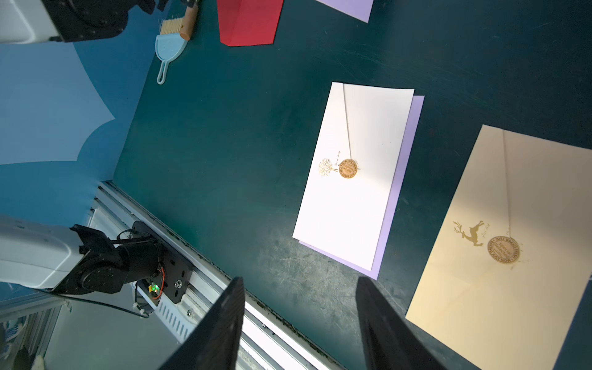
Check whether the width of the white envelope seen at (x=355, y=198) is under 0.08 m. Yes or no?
no
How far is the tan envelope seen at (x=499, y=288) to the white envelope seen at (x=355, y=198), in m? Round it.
Just about 0.16 m.
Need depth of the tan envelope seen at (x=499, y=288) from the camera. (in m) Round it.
Roughly 0.21 m from the viewpoint.
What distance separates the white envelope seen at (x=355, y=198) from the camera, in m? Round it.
Its depth is about 0.28 m.
